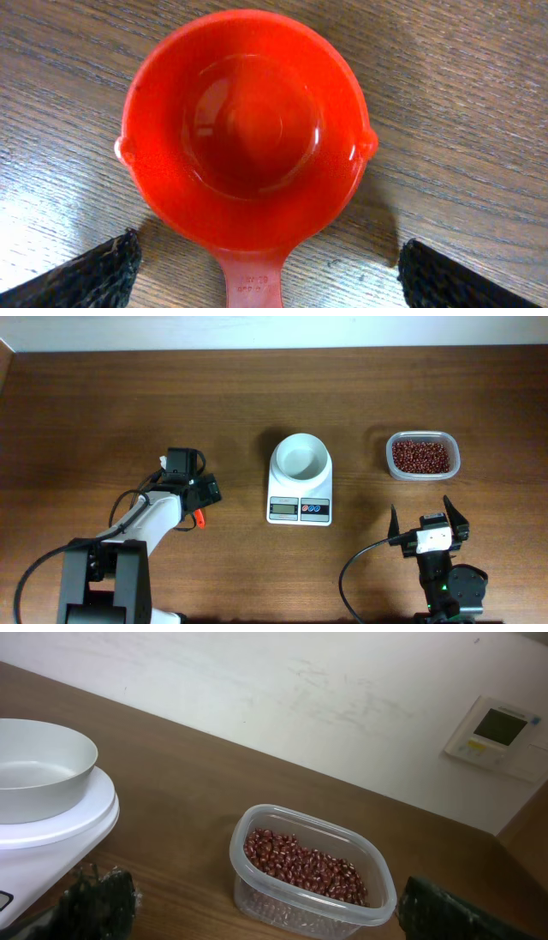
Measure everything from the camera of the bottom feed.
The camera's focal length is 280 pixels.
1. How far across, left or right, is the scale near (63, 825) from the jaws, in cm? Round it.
Left 19 cm
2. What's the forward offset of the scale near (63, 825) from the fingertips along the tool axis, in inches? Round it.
Approx. 5 in
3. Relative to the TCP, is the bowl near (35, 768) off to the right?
No
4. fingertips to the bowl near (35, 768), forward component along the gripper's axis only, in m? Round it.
Approx. 0.20 m
